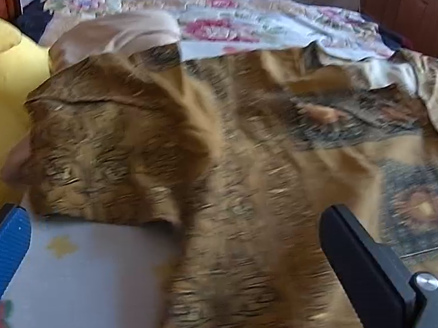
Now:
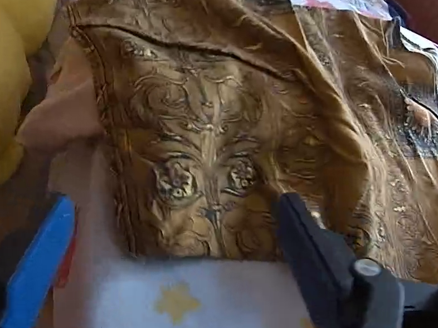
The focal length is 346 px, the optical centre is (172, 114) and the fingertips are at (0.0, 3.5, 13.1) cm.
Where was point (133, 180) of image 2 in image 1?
[36, 172]
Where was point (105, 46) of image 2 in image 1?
[38, 109]
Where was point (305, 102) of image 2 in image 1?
[165, 120]
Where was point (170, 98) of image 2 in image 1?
[61, 128]
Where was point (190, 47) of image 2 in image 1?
[88, 101]
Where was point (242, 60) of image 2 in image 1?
[118, 102]
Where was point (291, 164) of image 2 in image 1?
[154, 162]
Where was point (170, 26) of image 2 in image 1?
[84, 91]
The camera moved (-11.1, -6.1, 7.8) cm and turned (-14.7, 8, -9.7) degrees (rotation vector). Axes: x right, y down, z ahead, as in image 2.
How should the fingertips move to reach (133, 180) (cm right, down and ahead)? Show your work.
Match in image 1: (36, 172)
Lens distortion: too large to triangulate
Depth ~ 13.6 cm
Right of the camera = (x - centre x) * depth / focal length = (133 - 172) * 13.6 / 346 = -1.5 cm
Down from the camera = (y - centre y) * depth / focal length = (180 - 114) * 13.6 / 346 = 2.6 cm
Offset = (right, down, depth) - fingertips = (-1.5, 2.6, 13.6) - (0.0, 3.5, 13.1) = (-1.5, -0.9, 0.5) cm
If I closed now, would that point be between the fingertips? maybe
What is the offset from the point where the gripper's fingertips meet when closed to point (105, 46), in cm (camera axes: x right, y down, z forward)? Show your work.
Match in image 1: (38, 109)
Lens distortion: too large to triangulate
Depth ~ 17.5 cm
Right of the camera = (x - centre x) * depth / focal length = (105 - 172) * 17.5 / 346 = -3.4 cm
Down from the camera = (y - centre y) * depth / focal length = (46 - 114) * 17.5 / 346 = -3.4 cm
Offset = (right, down, depth) - fingertips = (-3.4, -3.4, 17.5) - (0.0, 3.5, 13.1) = (-3.4, -6.9, 4.4) cm
If I closed now, would that point be between the fingertips? no
